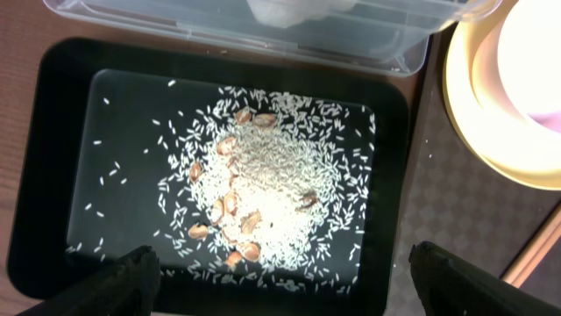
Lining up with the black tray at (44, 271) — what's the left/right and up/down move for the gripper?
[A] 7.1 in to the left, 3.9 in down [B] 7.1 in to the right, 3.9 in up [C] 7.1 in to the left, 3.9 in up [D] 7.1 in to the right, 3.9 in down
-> [A]
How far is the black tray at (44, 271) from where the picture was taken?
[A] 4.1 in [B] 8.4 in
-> [B]
